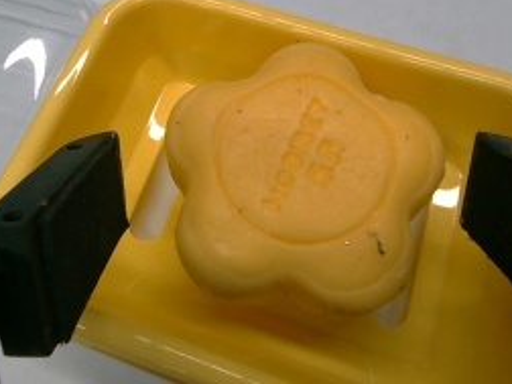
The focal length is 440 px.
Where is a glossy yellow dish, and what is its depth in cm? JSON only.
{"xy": [131, 19], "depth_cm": 12.2}
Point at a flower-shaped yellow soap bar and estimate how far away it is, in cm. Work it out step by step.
Position in the image: (303, 179)
Opposite edges: (164, 148), (432, 197)
Size in pixels = √((432 - 164)² + (197 - 148)²) = 272 px
Real size ≈ 6.0 cm
Distance from the camera = focal length × real size / size in pixels = 440 × 6.0 / 272 = 9.7 cm
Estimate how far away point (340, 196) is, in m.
0.089
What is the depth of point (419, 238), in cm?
12.5
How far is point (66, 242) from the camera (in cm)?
7.0
